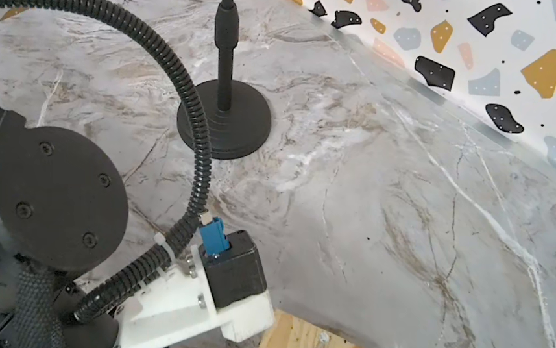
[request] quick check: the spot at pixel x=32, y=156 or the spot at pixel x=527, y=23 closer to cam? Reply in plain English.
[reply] I'd say the spot at pixel x=32, y=156.
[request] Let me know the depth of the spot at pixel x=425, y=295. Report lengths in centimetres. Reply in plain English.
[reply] Roughly 43.6 centimetres from the viewpoint.
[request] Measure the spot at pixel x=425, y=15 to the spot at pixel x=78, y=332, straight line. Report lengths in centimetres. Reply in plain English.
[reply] About 54.4 centimetres, straight-line.
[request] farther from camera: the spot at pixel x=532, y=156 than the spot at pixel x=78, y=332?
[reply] yes
